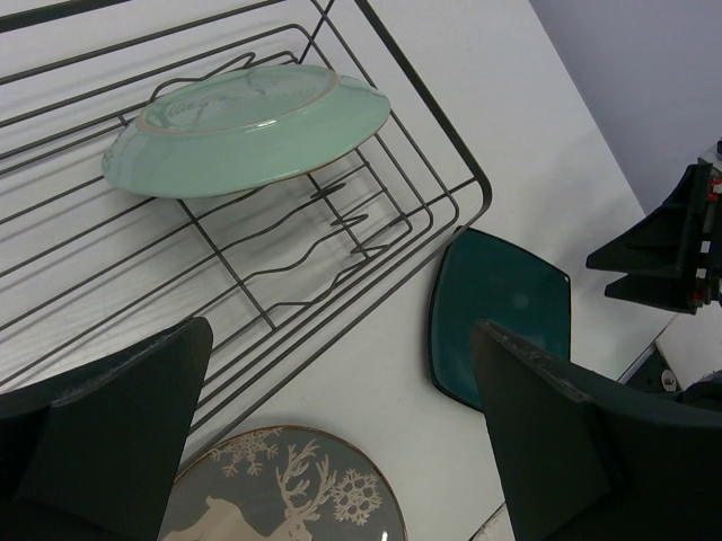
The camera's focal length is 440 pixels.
Q: If the gripper moves 10 centimeters forward, will its fingertips overshoot the dish rack at 287,262?
A: No
Q: To reach the pale mint-green plate at 241,130, which is stationary, would the dish rack at 287,262 move closer to the camera or farther from the camera?
A: Closer
Q: i want the pale mint-green plate at 241,130 where the teal plate at 490,278 is. how far left/right, up/down and forward/back in camera terms? Answer in centimeters.
A: 20.1 centimeters to the right, 8.1 centimeters down, 22.1 centimeters forward
Q: Relative to the photo, should the dish rack at 287,262 be pushed down or up so it arrives at the pale mint-green plate at 241,130?
A: Up
Q: From the camera's view, to reach the dish rack at 287,262, which way must the teal plate at 490,278 travel horizontally?
A: Left
